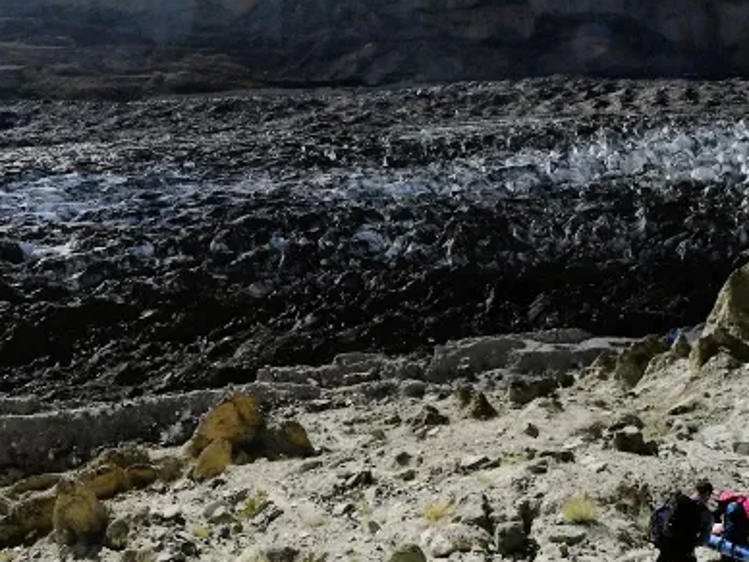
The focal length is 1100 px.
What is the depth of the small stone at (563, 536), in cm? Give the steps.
Edge pixels: (545, 531), (586, 536)
True span ~ 32.0 cm
Span in the image = sqrt((586 - 545)**2 + (536 - 531)**2) = 41 px
Depth = focal length * true span / span in the image = 1100 * 32.0 / 41 = 858.5 cm
